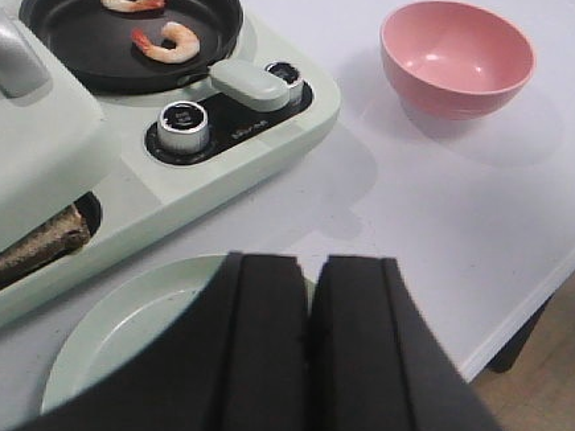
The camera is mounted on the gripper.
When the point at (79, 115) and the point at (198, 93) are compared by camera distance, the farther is the point at (198, 93).
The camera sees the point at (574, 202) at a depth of 20.5 inches.
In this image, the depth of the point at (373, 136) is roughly 21.6 inches.
